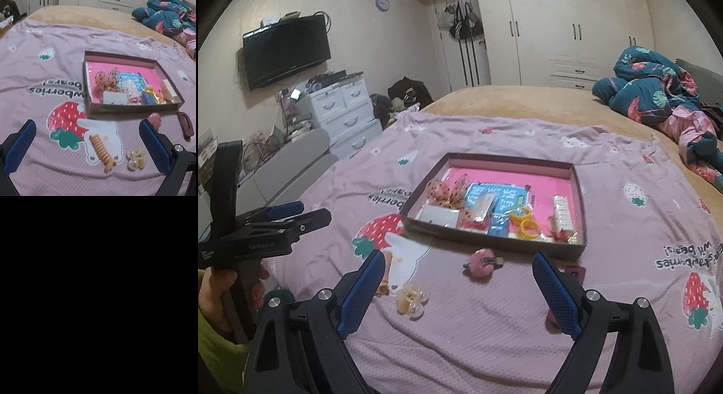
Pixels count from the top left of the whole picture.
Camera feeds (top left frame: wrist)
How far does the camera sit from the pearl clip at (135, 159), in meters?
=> Maybe 0.218 m.
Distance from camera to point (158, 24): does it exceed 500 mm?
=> yes
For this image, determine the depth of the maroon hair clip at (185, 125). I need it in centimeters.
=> I'd estimate 29.6 cm.
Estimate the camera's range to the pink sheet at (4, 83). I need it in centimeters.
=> 27.6 cm or so.
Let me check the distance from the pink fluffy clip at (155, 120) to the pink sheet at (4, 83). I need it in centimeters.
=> About 39.7 cm, straight-line.
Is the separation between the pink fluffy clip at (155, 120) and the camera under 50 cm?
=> yes
